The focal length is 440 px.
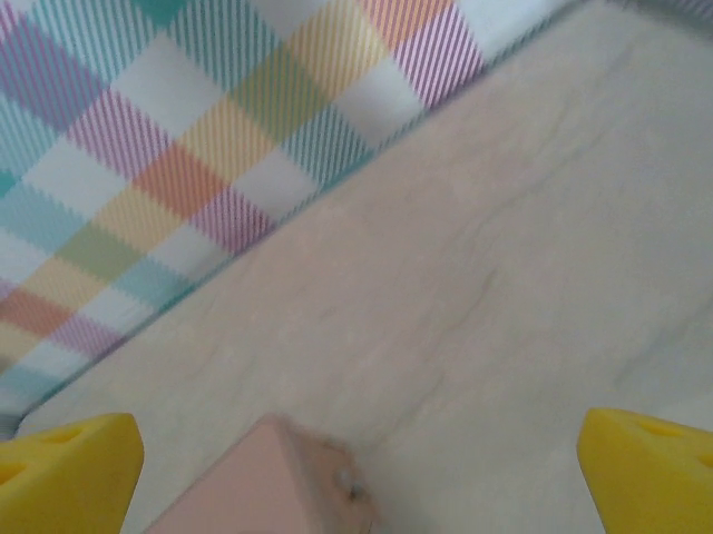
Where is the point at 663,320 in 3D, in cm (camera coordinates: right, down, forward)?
(19.8, 3.3, 27.5)

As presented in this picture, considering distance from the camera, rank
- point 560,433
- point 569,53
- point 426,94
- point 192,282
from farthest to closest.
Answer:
point 192,282 → point 426,94 → point 569,53 → point 560,433

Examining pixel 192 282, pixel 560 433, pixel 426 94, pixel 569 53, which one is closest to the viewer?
pixel 560 433

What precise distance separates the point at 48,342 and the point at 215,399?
424mm

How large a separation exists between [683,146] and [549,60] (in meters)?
0.19

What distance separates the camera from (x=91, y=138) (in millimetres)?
512

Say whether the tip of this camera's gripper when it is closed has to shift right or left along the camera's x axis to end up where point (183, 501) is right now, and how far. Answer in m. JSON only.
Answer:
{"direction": "left", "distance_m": 0.126}

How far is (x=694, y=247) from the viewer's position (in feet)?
0.94

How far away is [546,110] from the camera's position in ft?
1.39

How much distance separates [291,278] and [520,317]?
0.28 meters

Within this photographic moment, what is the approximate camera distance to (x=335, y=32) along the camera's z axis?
0.48m

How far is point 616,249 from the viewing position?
0.32 meters

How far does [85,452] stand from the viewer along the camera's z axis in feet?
0.25

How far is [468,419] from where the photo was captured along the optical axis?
316 millimetres

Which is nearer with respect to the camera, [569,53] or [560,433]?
[560,433]

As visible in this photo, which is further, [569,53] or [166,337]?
[166,337]

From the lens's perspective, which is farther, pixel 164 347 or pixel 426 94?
pixel 164 347

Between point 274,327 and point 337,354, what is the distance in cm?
10.8

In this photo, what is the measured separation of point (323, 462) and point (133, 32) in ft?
1.49

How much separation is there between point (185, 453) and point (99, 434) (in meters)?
0.46

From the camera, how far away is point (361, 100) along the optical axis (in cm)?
53.8

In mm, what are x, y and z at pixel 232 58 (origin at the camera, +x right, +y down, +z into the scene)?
(-131, -232, 480)

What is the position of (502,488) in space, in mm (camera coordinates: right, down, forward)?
(98, 142, 280)

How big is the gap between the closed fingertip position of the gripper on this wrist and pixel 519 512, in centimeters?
23.3

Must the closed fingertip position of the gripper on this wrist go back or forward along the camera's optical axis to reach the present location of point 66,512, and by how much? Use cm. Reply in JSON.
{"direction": "back", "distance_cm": 2.1}

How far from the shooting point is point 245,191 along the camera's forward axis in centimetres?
59.8

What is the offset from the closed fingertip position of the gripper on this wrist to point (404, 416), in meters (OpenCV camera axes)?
(0.041, 0.083, 0.254)
